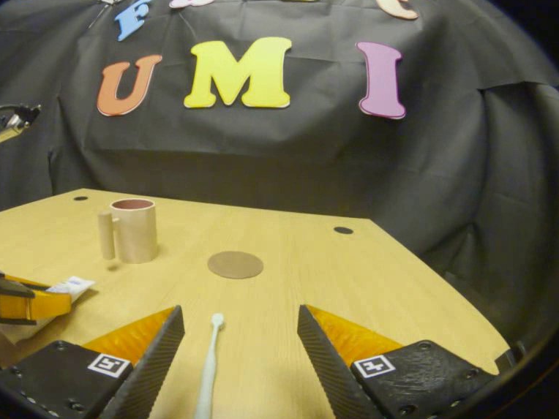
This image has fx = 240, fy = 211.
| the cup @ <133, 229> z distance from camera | 11.3 in. |
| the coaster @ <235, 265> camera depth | 14.2 in. |
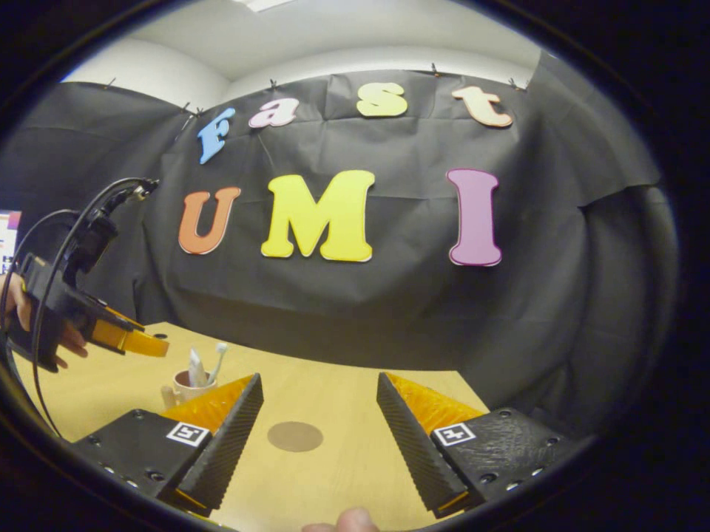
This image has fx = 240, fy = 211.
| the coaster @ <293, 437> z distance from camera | 11.6 in. |
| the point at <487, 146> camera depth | 22.7 in. |
